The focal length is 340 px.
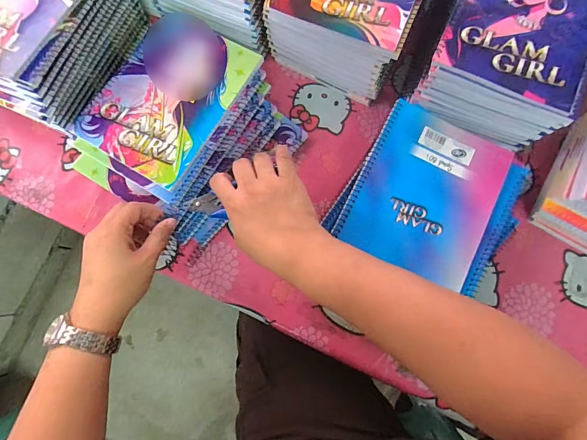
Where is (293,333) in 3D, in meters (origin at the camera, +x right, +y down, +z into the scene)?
(0.000, 0.135, 0.421)

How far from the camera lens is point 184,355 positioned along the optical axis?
3.602 feet

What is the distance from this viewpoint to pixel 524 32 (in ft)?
1.143

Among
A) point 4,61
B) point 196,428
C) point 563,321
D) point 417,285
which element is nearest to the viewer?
point 417,285

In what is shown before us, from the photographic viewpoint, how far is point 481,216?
378 millimetres

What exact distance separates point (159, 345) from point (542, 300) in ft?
3.370

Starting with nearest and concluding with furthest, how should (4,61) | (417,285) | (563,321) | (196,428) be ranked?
(417,285) < (4,61) < (563,321) < (196,428)

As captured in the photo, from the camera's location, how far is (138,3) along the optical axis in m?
0.442

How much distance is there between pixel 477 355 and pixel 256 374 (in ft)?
1.000

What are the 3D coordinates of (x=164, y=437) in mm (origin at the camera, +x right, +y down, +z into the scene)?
(-379, 636, 1052)

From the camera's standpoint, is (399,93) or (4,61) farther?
(399,93)

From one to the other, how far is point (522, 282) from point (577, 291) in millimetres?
68

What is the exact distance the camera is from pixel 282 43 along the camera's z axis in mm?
433

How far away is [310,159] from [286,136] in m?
0.044

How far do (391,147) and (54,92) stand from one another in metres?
0.384

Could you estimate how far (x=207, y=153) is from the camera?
400 millimetres

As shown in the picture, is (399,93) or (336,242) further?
(399,93)

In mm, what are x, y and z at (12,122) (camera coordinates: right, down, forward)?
(-381, -133, 458)

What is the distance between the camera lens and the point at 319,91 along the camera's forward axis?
0.471 metres

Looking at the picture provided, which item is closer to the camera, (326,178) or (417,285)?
(417,285)

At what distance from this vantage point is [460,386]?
0.816 feet

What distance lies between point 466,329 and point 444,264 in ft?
0.422

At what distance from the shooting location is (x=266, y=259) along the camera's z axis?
31.7 cm
